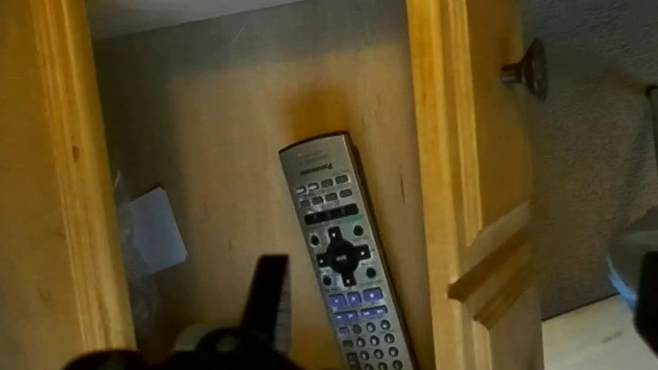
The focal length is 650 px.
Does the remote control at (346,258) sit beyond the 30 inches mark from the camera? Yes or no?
no

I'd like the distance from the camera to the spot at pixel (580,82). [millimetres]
879 millimetres

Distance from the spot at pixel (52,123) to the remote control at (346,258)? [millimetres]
195 millimetres

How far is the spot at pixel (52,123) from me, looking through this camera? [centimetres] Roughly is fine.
33 centimetres

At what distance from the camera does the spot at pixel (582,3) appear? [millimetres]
864 millimetres

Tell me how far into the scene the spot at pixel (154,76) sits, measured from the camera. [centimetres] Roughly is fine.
50 centimetres

